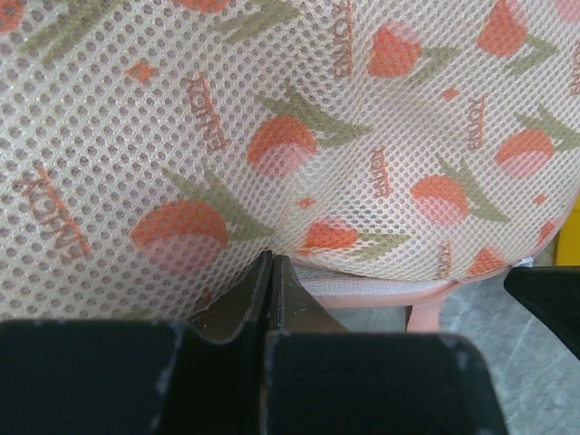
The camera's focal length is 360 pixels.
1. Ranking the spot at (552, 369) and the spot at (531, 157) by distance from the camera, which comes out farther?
The spot at (552, 369)
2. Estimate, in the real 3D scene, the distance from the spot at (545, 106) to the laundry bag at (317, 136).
Approximately 110 mm
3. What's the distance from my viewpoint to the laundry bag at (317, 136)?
Approximately 129 mm
